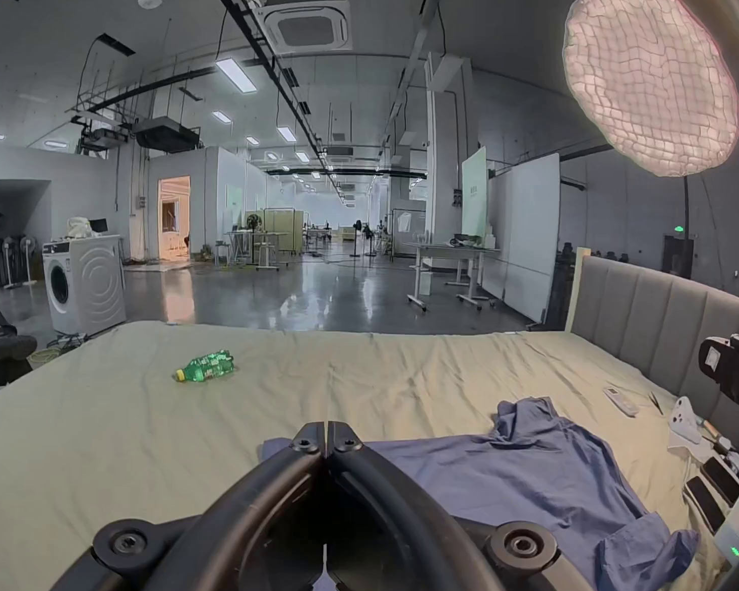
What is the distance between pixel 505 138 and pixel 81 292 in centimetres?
865.8

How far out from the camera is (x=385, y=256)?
7003mm

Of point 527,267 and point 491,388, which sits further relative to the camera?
point 527,267

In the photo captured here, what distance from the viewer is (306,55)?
4795mm

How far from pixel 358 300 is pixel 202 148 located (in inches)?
229.64

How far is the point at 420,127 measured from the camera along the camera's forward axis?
6.38 metres

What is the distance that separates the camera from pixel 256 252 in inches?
231.57

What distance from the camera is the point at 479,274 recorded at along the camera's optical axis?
4440mm

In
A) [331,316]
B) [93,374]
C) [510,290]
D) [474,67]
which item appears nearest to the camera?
[93,374]

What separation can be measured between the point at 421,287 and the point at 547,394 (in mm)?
3259

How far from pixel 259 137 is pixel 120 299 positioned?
6.66 metres

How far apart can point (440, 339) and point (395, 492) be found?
1021 mm

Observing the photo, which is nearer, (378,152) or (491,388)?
(491,388)

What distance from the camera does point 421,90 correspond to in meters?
5.62

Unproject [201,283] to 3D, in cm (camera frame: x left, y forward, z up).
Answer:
(264.0, 401.9, 20.6)

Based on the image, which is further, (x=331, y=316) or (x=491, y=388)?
(x=331, y=316)

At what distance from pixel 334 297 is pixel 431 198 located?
3541 mm

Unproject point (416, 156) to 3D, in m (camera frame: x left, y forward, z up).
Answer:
(-1.320, 6.938, 3.599)

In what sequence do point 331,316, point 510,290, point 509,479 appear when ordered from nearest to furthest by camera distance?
point 509,479 → point 331,316 → point 510,290

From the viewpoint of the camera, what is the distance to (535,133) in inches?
248.25

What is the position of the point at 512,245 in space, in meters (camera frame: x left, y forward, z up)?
(-1.830, 3.376, 0.622)

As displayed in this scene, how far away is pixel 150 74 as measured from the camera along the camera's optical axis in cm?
348.8

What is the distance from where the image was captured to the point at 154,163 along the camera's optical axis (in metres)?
5.51
